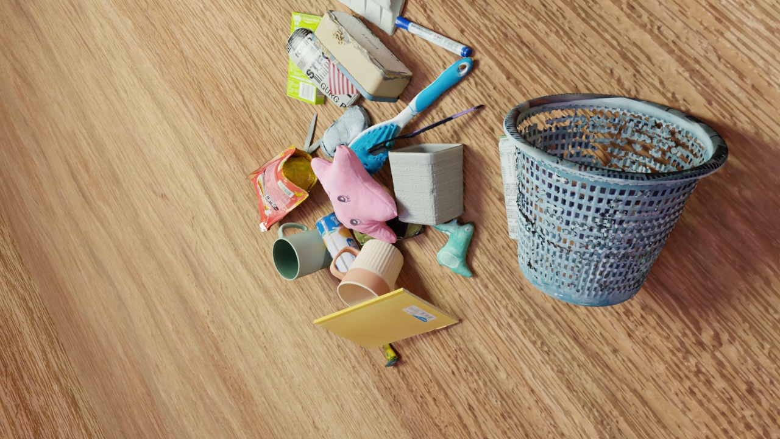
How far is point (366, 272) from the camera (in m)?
0.93
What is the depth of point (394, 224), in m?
0.96
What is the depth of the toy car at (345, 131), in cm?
101.0
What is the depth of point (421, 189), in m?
0.83
